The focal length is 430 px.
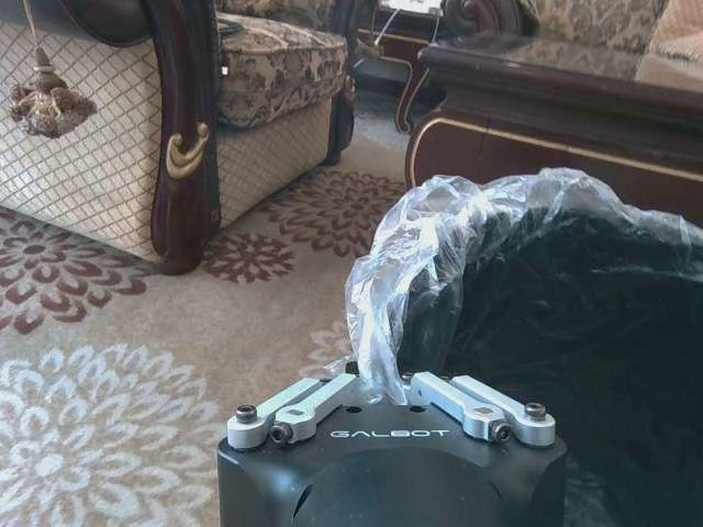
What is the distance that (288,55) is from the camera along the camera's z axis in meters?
0.945

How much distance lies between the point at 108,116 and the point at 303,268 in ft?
1.600

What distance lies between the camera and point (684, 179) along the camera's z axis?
610 millimetres

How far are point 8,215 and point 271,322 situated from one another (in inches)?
28.82

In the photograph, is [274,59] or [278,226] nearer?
[274,59]

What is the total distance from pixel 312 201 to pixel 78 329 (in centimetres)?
73.0

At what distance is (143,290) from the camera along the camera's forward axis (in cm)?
87.3

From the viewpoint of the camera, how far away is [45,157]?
83.0 centimetres

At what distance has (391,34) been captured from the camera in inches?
71.65

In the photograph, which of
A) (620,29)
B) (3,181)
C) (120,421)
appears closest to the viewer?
(120,421)

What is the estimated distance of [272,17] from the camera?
1.244m

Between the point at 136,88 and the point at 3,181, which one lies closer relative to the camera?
the point at 136,88

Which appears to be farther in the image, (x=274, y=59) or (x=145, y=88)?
(x=274, y=59)

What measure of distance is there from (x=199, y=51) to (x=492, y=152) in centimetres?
53.3

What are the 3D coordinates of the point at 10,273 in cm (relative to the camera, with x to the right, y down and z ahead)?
(-68.7, 0.8, 85.8)

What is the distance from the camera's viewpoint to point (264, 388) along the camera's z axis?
2.322 ft

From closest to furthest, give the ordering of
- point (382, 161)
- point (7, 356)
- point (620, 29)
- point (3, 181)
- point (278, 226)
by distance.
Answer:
1. point (7, 356)
2. point (3, 181)
3. point (278, 226)
4. point (382, 161)
5. point (620, 29)

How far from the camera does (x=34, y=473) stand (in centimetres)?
54.9

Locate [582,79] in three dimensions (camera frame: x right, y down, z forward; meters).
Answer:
(0.307, -0.256, 0.575)

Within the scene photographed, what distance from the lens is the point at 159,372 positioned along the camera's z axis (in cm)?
70.7

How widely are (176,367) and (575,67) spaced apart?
77.7 centimetres

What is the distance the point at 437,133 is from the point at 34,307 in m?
0.787

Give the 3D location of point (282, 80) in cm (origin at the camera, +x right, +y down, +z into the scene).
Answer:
(-15.5, -41.5, 94.4)
